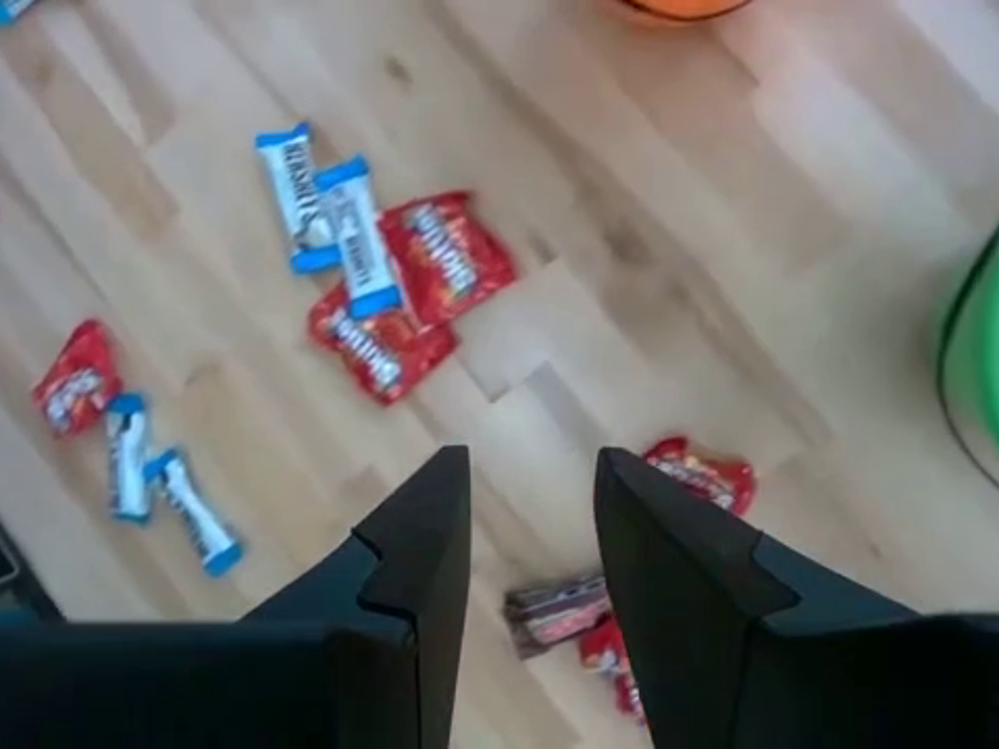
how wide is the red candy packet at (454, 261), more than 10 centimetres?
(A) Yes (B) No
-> (B)
